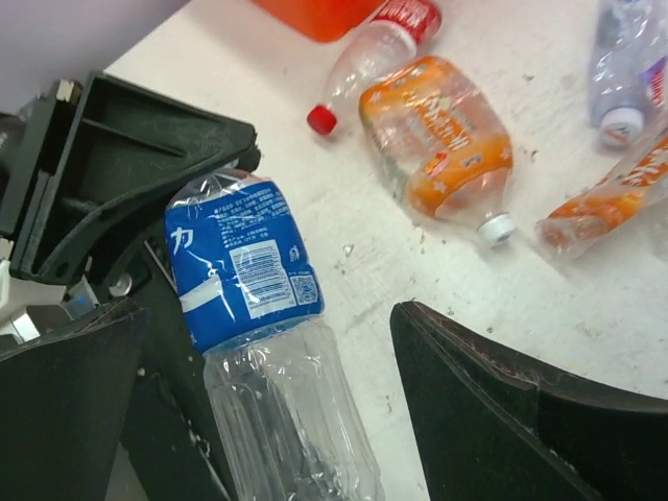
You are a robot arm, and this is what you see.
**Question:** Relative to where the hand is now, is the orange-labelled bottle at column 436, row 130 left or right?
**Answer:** right

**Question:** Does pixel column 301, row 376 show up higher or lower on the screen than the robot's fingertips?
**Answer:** lower

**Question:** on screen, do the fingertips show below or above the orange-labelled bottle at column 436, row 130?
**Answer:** below

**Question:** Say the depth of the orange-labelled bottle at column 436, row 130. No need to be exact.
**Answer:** 423mm

